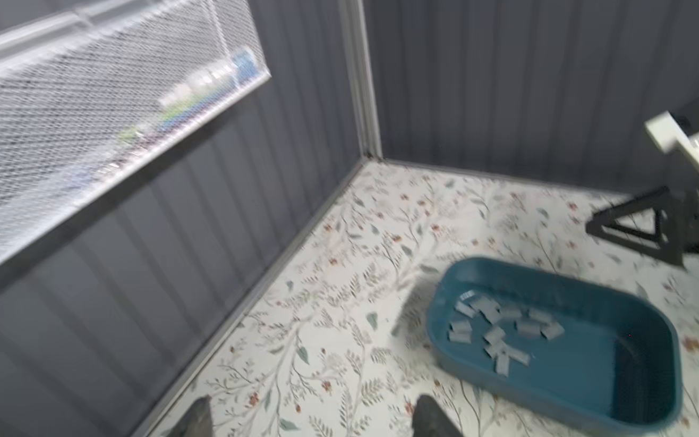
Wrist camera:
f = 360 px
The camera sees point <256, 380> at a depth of 52.5cm.
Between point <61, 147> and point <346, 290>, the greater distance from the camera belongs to point <346, 290>.
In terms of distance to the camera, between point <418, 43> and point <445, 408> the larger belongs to point <418, 43>.
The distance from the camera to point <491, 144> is 81.0cm.
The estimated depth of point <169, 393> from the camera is 53.8cm.
